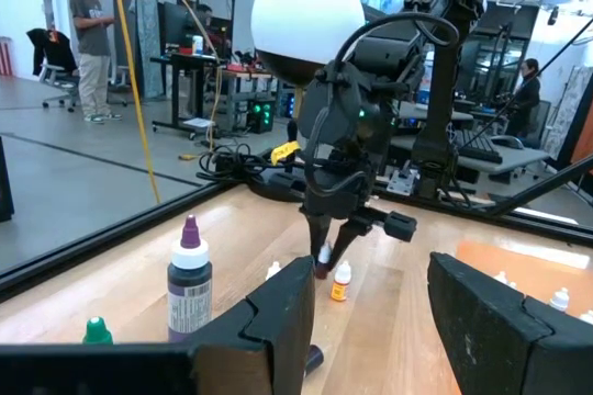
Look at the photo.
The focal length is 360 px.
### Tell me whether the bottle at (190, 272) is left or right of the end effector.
Left, no doubt.

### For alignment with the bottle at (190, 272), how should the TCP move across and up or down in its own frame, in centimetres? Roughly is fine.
Shift 12 centimetres left and 9 centimetres down.

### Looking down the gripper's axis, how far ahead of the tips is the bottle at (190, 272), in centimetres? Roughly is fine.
About 14 centimetres along the axis.

